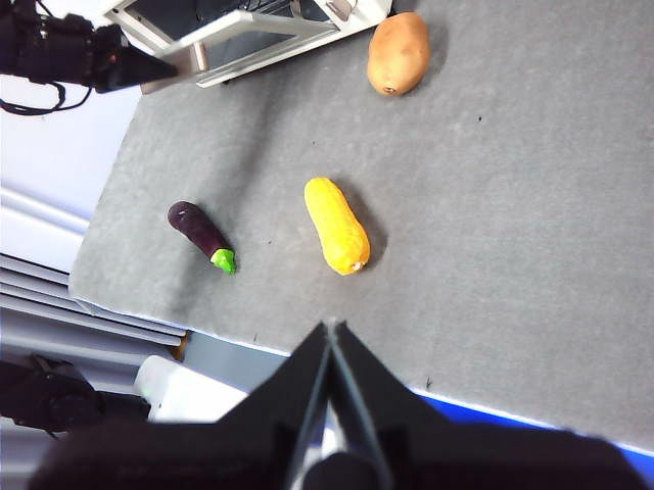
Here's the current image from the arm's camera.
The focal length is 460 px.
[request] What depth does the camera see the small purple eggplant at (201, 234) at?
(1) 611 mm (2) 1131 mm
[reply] (1) 611 mm
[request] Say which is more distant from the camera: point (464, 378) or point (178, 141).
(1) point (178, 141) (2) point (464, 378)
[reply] (1) point (178, 141)
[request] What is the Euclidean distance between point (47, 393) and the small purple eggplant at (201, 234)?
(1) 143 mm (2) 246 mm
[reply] (2) 246 mm
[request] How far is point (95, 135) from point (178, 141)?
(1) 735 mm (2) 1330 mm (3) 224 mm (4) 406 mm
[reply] (1) 735 mm
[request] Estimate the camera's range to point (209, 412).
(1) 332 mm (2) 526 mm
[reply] (2) 526 mm
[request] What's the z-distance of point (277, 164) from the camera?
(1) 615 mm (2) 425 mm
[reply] (1) 615 mm
